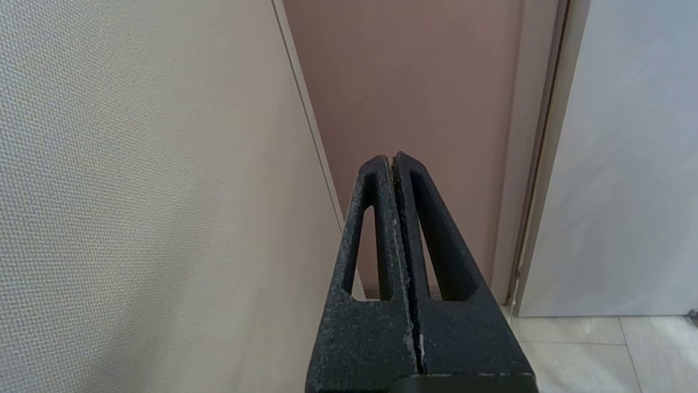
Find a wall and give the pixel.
(93,177)
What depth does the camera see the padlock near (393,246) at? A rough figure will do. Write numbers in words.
padlock not found
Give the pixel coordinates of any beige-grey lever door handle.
not in the image
